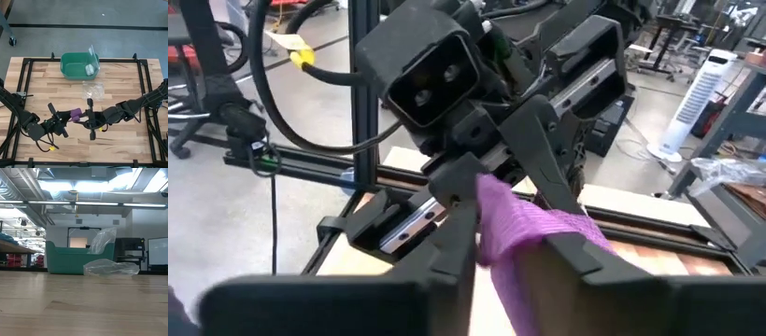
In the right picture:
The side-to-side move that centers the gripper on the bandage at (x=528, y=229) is 7 mm to the right.
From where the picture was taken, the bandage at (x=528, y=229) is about 84 mm away.
